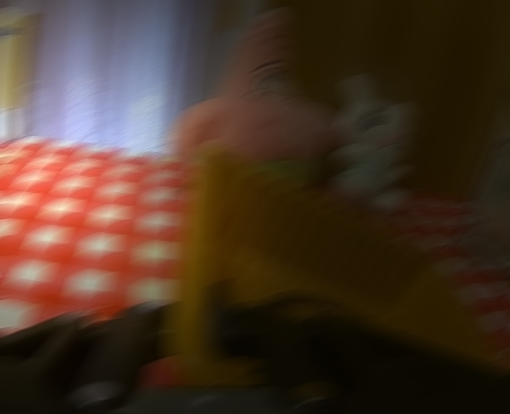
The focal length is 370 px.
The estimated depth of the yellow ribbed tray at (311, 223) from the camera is 30.0 cm.
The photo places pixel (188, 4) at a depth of 113.1 cm.
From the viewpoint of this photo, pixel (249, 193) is 28.7 cm away.
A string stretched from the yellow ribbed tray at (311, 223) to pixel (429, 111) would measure 40.5 cm.
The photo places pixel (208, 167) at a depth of 24.1 cm.
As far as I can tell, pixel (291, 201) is 29.4 cm from the camera.
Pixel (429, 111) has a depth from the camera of 56.1 cm.
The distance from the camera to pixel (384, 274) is 32.4 cm.
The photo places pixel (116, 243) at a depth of 33.1 cm.
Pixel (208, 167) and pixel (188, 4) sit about 113.9 cm from each other.
